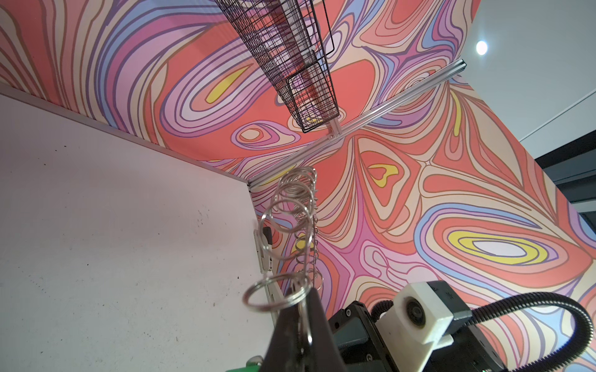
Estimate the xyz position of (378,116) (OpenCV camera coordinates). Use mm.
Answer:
(325, -256, 849)

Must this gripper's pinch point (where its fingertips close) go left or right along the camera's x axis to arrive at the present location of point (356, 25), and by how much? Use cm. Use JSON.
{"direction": "right", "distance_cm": 14.3}

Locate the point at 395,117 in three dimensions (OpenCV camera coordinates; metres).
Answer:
(0.383, -0.243, 0.830)

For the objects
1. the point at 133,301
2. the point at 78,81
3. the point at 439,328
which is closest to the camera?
the point at 439,328

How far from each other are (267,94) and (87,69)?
1.202 ft

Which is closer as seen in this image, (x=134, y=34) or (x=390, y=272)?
(x=134, y=34)

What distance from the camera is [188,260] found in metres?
0.490

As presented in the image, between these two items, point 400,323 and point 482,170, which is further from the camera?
point 482,170

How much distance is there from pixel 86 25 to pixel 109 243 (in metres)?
0.332

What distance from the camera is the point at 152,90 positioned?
45.6 centimetres

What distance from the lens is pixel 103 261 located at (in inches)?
13.63

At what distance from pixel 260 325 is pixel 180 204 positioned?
15.62 inches

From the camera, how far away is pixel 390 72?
2.310 ft

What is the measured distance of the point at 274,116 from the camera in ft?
2.242

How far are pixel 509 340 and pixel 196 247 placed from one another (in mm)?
891

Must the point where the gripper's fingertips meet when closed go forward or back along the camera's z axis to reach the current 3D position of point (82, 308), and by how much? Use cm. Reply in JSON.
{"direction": "forward", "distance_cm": 20.6}

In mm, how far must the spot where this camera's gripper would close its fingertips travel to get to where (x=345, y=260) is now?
741

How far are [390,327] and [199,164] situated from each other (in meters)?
0.674

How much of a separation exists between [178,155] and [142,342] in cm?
43.8

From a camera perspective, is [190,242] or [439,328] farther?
[190,242]

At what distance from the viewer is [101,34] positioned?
0.344 m

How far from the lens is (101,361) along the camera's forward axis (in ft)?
0.970

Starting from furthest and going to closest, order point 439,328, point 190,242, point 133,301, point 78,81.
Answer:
point 190,242 → point 78,81 → point 133,301 → point 439,328

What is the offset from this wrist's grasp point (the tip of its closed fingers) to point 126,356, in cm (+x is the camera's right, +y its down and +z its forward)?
(-26.6, 20.0, 22.5)

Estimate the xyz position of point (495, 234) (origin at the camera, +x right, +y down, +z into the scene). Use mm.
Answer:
(603, 149, 638)

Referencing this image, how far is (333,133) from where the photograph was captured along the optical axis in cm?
85.9

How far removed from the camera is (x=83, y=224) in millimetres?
343
